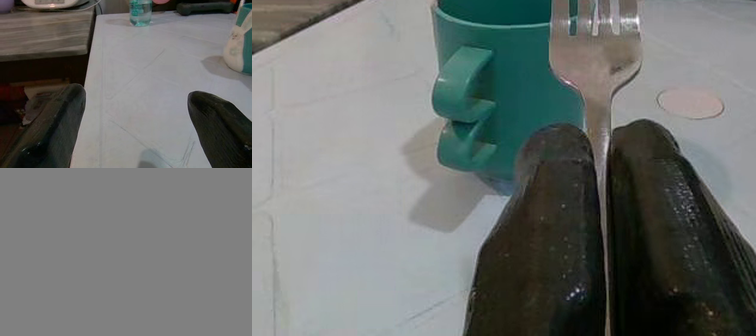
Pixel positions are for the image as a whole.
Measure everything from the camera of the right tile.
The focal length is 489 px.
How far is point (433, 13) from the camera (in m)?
0.21
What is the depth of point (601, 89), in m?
0.12
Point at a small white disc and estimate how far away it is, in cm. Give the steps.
Position in the image: (689, 102)
Opposite edges: (657, 102), (722, 102)
Size in pixels = 722 - 657 = 65 px
Actual size ≈ 4.6 cm
Distance = focal length · actual size / size in pixels = 489 · 4.6 / 65 = 34.6 cm
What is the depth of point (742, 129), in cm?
30.8
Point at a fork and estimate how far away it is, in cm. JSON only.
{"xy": [594, 34], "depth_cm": 12.9}
